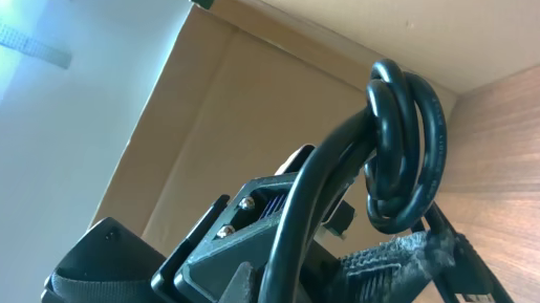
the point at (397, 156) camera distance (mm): 100
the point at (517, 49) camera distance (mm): 628
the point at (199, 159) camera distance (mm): 899
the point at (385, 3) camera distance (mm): 660
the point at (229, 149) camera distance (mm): 895
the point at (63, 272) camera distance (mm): 202
